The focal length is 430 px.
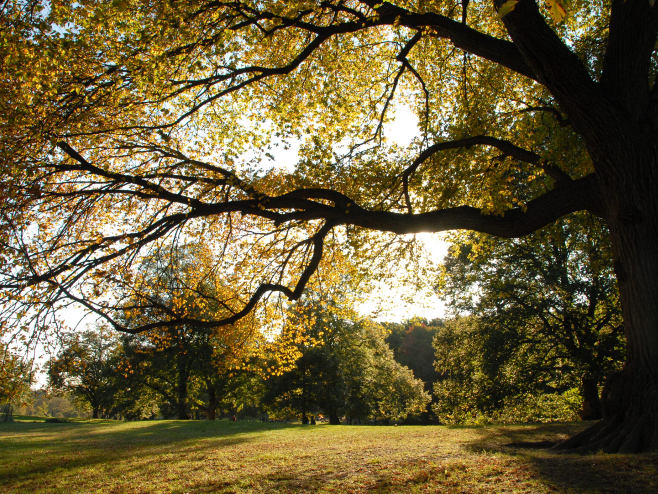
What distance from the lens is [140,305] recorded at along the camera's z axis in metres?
6.99

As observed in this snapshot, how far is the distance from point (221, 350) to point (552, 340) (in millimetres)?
12701

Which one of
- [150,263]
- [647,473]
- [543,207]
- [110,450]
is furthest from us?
[110,450]

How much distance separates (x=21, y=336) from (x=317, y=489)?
4.49 m

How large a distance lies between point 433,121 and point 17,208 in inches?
379

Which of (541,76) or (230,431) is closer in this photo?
(541,76)

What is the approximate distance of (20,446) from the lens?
1212cm

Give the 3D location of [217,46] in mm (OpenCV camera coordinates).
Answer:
(-2122, -3841, 8194)

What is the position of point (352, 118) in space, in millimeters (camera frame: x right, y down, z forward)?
(648, -3551, 11743)

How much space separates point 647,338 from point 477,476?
3322 millimetres

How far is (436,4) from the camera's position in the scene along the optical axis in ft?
29.3

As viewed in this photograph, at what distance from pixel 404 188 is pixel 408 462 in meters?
6.00

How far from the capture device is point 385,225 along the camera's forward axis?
858cm

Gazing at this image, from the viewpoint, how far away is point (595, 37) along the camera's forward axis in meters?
10.2

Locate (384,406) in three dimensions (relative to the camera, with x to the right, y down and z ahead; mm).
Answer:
(4264, 12159, 32300)

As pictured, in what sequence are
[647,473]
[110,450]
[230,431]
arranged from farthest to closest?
[230,431] > [110,450] > [647,473]

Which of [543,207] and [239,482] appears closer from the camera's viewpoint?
[239,482]

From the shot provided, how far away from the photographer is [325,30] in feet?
28.7

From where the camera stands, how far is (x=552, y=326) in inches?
645

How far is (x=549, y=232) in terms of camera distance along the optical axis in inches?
426

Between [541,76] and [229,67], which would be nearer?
[541,76]

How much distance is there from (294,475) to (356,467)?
985 mm

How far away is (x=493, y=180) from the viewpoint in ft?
30.6
